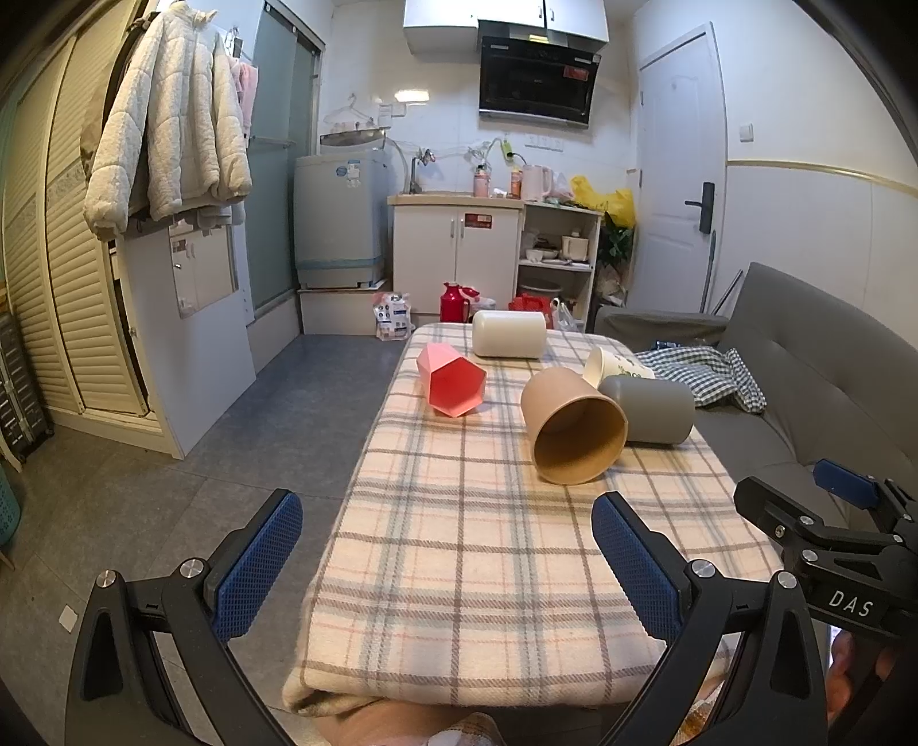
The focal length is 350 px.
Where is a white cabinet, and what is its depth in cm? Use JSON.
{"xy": [183, 321], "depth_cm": 95.6}
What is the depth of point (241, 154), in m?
0.743
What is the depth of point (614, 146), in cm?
175.3
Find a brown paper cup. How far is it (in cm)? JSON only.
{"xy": [574, 424], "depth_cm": 35.7}
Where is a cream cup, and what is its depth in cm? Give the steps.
Pixel: (510, 334)
Endpoints: (471, 333), (547, 335)
Apparent size = √((547 - 471)² + (335 - 333)²) = 76 px
True size ≈ 10.9 cm
Distance from the camera = focal length · true size / apparent size = 350 · 10.9 / 76 = 50.2 cm
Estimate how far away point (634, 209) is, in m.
1.782
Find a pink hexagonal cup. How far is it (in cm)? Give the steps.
Pixel: (452, 380)
Endpoints: (429, 406), (465, 357)
Apparent size = √((465 - 429)² + (406 - 357)²) = 61 px
True size ≈ 6.4 cm
Distance from the camera = focal length · true size / apparent size = 350 · 6.4 / 61 = 36.7 cm
